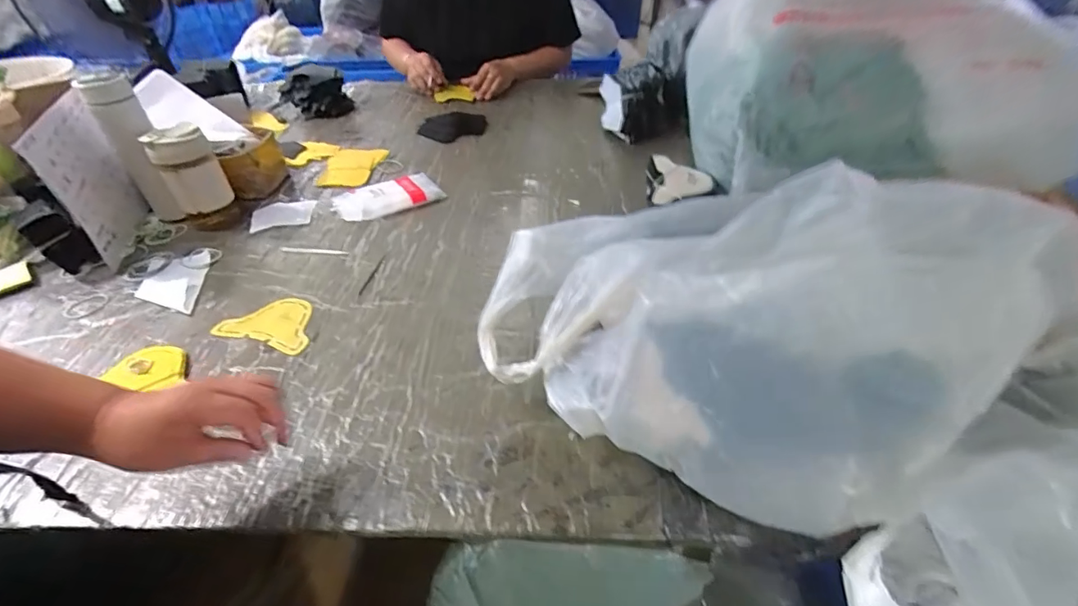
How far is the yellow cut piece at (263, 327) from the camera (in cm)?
62.4
